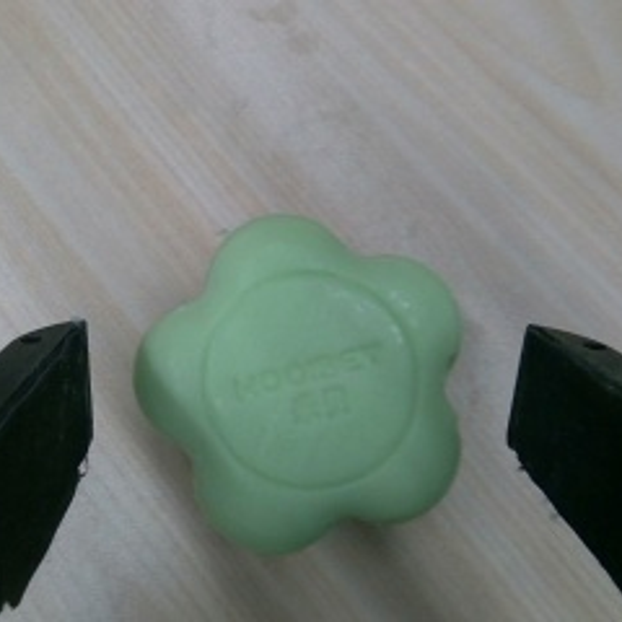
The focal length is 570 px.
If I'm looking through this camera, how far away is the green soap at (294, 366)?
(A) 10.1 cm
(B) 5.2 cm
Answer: A
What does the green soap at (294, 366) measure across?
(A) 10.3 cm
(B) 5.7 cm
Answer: B
